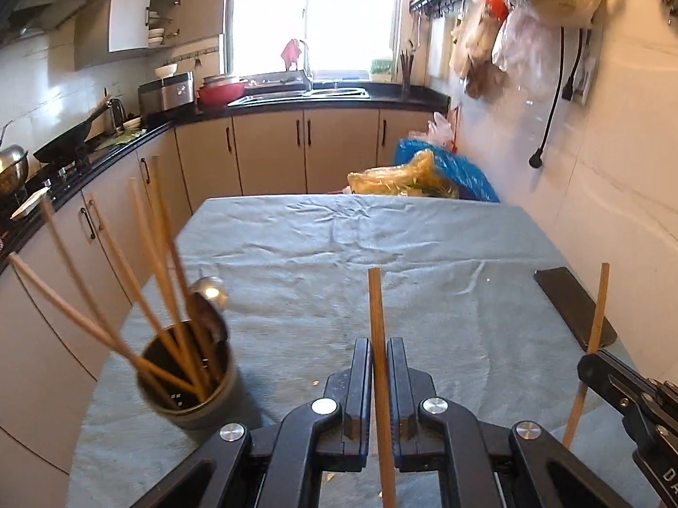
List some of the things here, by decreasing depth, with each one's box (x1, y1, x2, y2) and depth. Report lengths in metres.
- metal sink: [303, 87, 369, 98]; 1.451 m
- red bowl: [198, 82, 246, 107]; 1.331 m
- metal pot: [203, 75, 246, 88]; 1.301 m
- white plastic bag: [409, 112, 455, 151]; 1.185 m
- blue plastic bag: [394, 138, 500, 203]; 0.938 m
- yellow plastic bag: [348, 149, 458, 198]; 0.922 m
- white plastic bag: [493, 8, 560, 99]; 0.525 m
- black smartphone: [534, 267, 617, 351]; 0.383 m
- metal ladle: [190, 276, 229, 311]; 0.212 m

